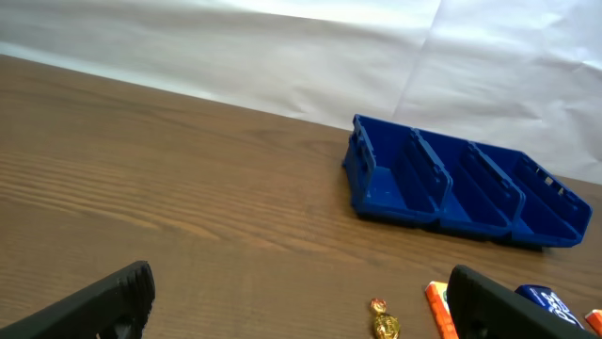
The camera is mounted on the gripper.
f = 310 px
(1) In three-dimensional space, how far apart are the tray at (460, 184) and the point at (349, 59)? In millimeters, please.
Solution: 283 millimeters
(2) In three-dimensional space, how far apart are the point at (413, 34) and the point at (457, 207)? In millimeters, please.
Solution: 299 millimeters
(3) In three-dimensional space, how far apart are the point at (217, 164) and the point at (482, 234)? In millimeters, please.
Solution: 364 millimeters
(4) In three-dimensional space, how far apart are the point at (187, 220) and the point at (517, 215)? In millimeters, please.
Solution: 399 millimeters
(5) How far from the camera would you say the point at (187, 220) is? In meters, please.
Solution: 0.327 meters
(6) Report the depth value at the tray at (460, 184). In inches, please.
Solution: 19.0 inches
